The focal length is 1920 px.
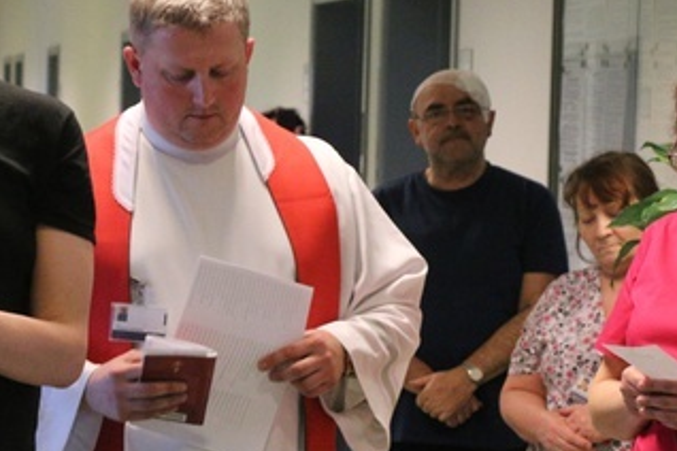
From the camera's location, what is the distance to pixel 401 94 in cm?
820

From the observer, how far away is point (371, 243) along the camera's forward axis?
3287 millimetres

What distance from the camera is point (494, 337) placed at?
15.8ft

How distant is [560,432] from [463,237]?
2.67 feet

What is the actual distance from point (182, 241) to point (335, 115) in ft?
20.4

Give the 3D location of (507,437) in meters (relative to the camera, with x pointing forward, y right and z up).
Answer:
(4.76, 0.42, -0.52)

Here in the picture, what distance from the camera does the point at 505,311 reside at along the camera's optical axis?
4.87 m

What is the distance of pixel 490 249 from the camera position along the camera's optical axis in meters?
4.86

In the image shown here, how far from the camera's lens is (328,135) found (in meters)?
9.30

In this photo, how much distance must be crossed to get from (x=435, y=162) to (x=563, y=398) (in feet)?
3.07

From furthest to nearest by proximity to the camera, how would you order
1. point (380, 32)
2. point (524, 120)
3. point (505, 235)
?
point (380, 32), point (524, 120), point (505, 235)

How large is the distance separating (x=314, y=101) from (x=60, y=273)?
6.91 m

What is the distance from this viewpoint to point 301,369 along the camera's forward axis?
299cm

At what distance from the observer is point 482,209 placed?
490 cm

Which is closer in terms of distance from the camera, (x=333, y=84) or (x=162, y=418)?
(x=162, y=418)

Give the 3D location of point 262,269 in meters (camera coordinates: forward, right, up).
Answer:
(3.13, -0.12, -0.07)

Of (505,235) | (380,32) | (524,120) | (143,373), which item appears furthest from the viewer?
(380,32)

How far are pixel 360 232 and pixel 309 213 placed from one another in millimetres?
116

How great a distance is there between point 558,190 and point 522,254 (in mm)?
1411

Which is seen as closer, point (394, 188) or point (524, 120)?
point (394, 188)

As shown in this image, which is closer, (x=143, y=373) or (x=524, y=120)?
(x=143, y=373)

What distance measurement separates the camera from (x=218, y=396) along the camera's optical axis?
118 inches

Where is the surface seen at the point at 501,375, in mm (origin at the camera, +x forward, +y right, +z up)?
(4779, 406, -374)
